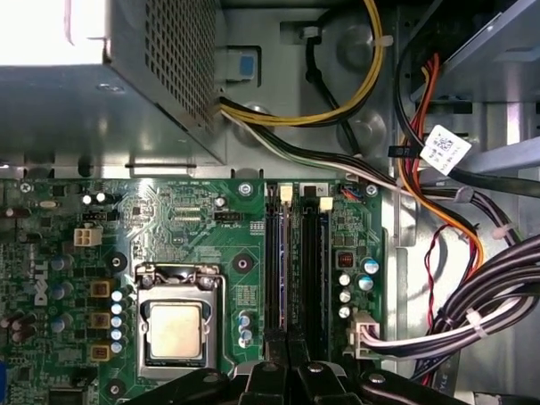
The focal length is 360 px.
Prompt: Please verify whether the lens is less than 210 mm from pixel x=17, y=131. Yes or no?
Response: Yes.

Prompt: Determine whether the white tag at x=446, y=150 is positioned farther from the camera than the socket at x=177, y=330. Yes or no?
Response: No.

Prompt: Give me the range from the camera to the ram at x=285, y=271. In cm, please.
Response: 19.5 cm.

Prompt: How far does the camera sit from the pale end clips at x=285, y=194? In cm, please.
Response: 18.9 cm.

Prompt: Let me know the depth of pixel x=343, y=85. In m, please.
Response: 0.216 m.

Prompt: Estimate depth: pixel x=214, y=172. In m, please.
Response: 0.214 m.

